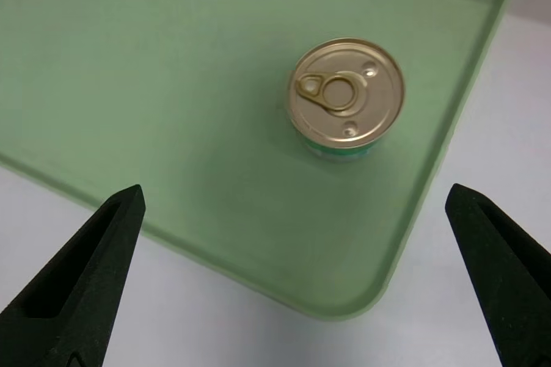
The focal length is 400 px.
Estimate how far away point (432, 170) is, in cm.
24.6
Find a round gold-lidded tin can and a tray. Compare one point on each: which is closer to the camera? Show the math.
Round gold-lidded tin can: pixel (347, 91), depth ≈ 22.7 cm
Tray: pixel (108, 90), depth ≈ 29.3 cm
Depths: 22.7 < 29.3
Answer: round gold-lidded tin can
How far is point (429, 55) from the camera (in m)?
0.256
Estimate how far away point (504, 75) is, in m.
0.247
